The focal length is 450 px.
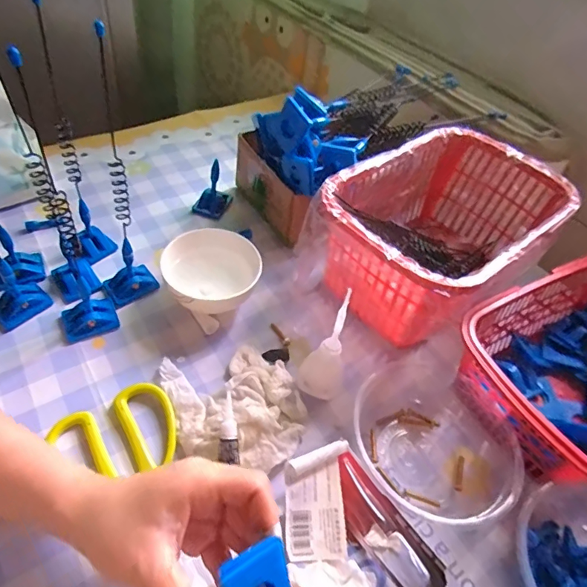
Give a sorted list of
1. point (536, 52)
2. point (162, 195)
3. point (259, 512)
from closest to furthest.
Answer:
1. point (259, 512)
2. point (162, 195)
3. point (536, 52)

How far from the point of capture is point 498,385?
1.124 ft

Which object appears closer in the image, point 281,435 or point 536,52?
point 281,435

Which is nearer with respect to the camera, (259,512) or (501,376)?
(259,512)

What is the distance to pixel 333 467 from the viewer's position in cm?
32.5

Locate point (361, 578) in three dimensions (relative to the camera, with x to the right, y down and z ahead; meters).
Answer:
(0.042, 0.181, 0.296)

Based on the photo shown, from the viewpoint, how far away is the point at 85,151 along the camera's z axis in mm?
544

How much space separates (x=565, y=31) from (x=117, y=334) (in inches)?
30.71

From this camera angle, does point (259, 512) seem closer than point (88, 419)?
Yes

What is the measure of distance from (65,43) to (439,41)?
1.892ft

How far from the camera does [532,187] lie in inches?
18.20

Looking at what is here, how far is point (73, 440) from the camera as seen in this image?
32.6cm

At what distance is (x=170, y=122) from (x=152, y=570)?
0.568 metres

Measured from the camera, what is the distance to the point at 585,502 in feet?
1.170

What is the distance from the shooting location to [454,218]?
0.532 metres

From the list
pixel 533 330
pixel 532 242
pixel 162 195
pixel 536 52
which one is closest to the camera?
pixel 532 242

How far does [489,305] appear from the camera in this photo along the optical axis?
1.228ft

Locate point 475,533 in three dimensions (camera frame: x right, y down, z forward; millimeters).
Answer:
(126, 167, 330)

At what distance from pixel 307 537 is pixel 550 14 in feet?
2.623

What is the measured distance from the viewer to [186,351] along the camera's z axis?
39.0 cm

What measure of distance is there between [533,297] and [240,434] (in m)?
0.277

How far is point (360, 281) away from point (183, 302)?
0.151 metres

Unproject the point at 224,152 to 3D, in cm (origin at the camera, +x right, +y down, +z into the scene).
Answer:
(-9.4, -18.8, 59.3)
